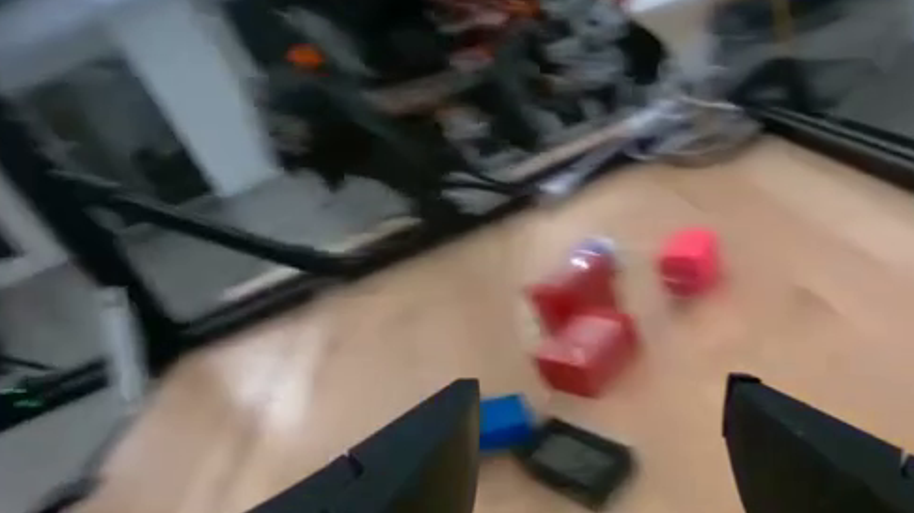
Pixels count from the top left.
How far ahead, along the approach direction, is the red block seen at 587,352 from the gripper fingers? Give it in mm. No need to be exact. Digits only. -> 242
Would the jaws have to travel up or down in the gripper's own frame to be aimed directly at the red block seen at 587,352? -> down
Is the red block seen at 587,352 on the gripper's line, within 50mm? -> no
